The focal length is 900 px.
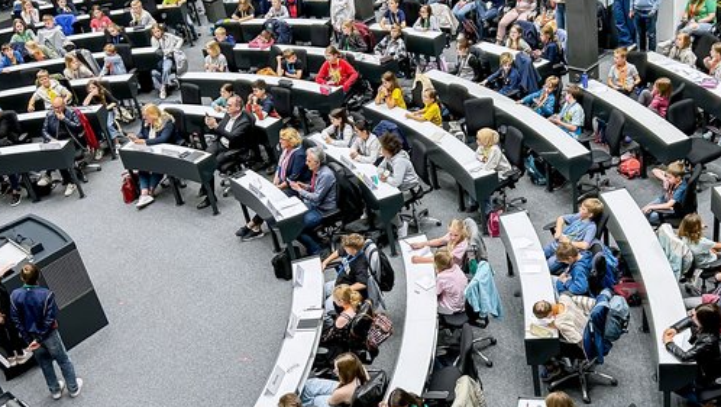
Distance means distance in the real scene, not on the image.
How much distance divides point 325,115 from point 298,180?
10.2ft

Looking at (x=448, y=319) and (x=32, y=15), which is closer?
(x=448, y=319)

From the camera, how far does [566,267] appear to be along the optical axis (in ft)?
27.6

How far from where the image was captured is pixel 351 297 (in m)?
7.96

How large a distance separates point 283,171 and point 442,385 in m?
4.25

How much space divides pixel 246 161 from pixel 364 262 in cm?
481

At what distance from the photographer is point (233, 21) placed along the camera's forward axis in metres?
16.9

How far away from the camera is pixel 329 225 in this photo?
10405mm

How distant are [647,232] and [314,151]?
387 centimetres

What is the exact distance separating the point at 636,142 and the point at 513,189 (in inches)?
67.1

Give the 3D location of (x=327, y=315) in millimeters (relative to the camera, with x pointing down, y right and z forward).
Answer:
(1052, -304, 8523)

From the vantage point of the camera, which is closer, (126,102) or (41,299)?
(41,299)

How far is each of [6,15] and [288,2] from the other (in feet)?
28.4

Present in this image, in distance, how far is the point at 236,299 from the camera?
10.2 metres

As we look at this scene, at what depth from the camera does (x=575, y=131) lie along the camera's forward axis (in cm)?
1112

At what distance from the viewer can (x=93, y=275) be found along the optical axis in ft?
36.6

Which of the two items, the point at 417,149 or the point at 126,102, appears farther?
the point at 126,102

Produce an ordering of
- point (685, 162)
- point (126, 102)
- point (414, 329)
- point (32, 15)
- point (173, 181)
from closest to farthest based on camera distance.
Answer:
point (414, 329), point (685, 162), point (173, 181), point (126, 102), point (32, 15)

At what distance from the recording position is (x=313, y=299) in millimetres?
8576

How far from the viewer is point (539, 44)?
13.6 metres

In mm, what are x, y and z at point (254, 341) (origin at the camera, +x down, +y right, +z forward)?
(1415, -1086, 9341)

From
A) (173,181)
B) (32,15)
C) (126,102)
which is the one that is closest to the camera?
(173,181)

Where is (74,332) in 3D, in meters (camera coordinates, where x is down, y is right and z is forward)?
(1.37, -3.01, 9.83)
